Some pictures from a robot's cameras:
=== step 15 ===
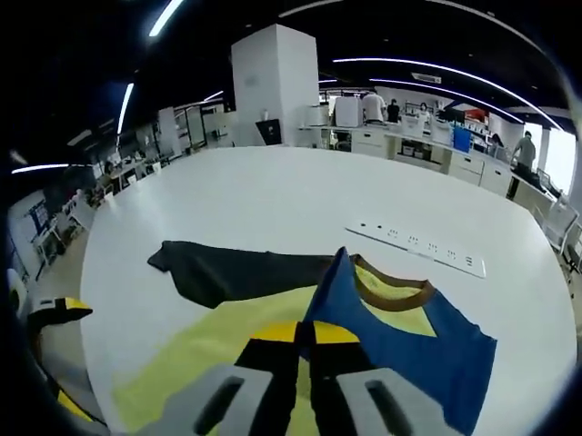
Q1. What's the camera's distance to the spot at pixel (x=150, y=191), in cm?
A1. 73.6 cm

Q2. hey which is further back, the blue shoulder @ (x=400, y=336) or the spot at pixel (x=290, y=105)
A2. the spot at pixel (x=290, y=105)

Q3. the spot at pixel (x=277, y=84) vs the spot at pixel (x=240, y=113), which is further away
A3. the spot at pixel (x=240, y=113)

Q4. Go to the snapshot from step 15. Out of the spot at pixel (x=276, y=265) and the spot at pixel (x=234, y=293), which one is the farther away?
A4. the spot at pixel (x=276, y=265)

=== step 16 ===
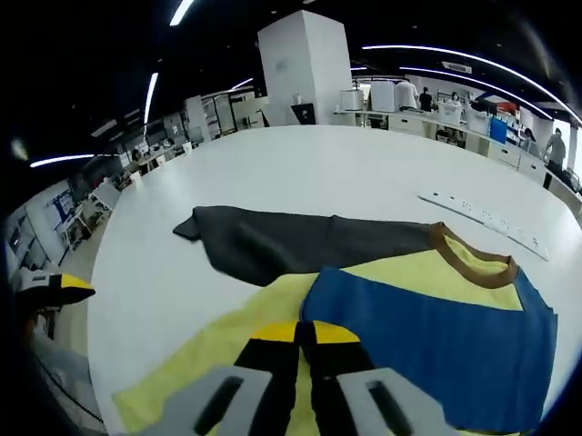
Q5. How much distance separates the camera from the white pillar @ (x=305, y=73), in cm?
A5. 190.4 cm

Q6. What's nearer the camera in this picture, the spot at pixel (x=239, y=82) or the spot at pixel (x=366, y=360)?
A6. the spot at pixel (x=366, y=360)

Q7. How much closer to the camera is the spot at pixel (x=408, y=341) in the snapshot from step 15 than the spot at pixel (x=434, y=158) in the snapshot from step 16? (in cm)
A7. 25.4 cm

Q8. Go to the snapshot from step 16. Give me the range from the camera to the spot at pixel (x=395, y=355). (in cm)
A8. 10.9 cm

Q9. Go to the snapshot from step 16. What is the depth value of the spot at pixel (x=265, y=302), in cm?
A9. 15.9 cm

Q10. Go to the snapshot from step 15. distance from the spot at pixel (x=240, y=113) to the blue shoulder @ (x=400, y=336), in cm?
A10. 331.8 cm

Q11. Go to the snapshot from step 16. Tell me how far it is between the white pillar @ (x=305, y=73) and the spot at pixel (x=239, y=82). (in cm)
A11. 419.9 cm

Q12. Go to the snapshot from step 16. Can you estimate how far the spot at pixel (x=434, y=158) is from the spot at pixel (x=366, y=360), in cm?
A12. 56.9 cm

